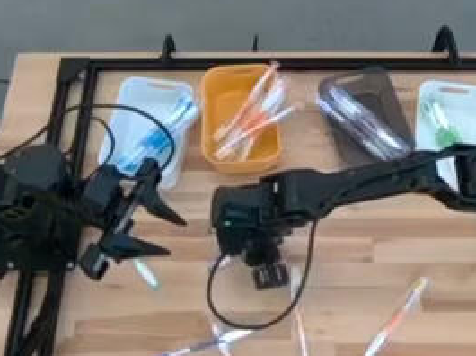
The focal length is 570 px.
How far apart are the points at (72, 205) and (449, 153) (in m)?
0.524
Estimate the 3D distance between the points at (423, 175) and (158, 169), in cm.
38.0
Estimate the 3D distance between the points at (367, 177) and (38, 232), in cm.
52.8
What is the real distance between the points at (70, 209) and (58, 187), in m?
0.047
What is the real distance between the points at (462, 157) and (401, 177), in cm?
9.3
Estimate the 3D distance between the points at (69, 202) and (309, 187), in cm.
33.3
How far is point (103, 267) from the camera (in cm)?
78.6
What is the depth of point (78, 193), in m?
0.788
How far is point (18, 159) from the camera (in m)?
0.733
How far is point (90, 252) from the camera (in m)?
0.739
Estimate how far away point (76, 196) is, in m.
0.786
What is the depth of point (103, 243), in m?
0.756
